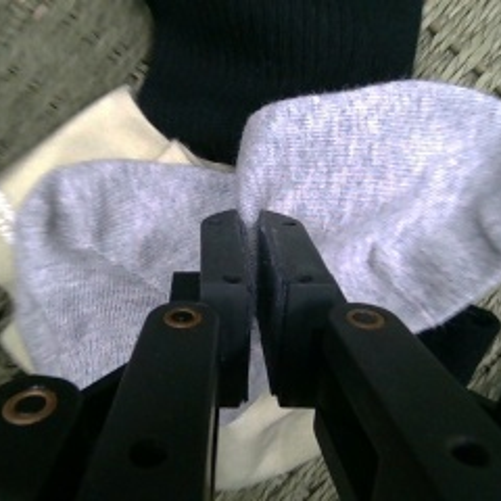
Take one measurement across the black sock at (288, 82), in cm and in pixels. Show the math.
Physical span ≈ 7.3 cm
Edges: (142, 82), (374, 82)
Apparent span = 374 - 142 = 232 px
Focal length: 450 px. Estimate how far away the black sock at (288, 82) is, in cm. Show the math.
Distance from the camera = focal length · physical span / apparent span = 450 · 7.3 / 232 = 14.2 cm
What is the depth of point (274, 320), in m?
0.089
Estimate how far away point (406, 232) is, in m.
0.135
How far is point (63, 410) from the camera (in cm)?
6.0
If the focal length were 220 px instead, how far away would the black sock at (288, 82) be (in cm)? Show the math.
Distance from the camera = focal length · physical span / apparent span = 220 · 7.3 / 232 = 6.9 cm
